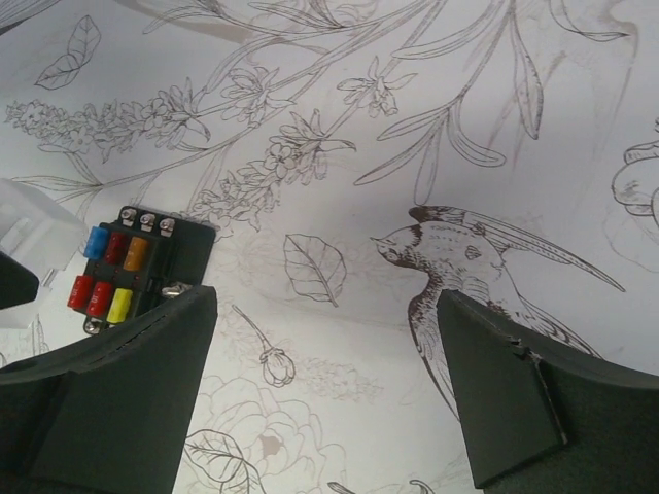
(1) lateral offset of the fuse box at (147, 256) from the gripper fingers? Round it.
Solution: Roughly 4 inches left for the fuse box at (147, 256).
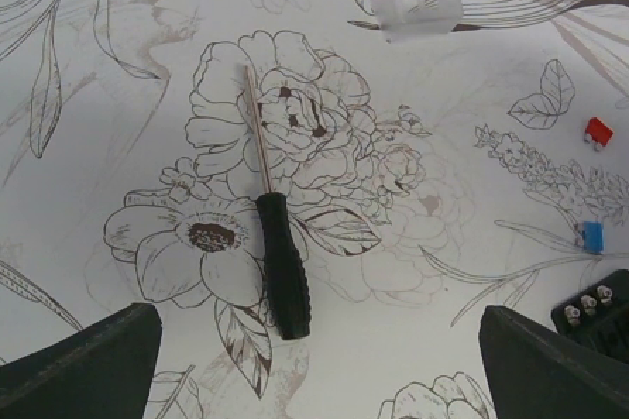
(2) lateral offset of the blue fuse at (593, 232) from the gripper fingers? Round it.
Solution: Roughly 7 inches right for the blue fuse at (593, 232).
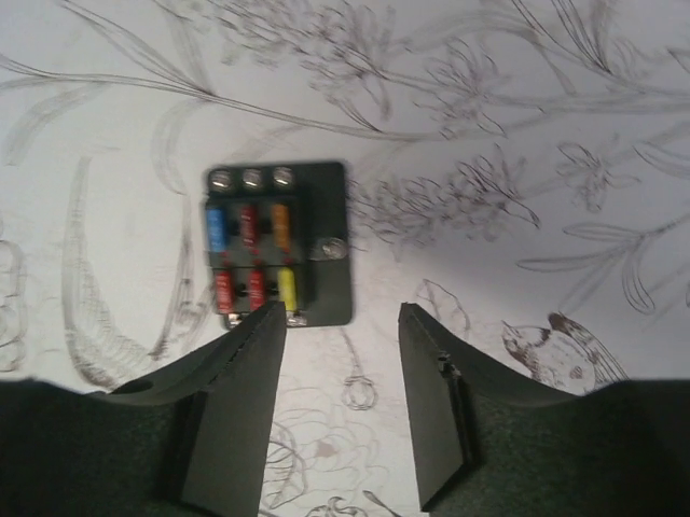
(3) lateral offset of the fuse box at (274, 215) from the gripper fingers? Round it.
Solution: Roughly 1 inch left for the fuse box.
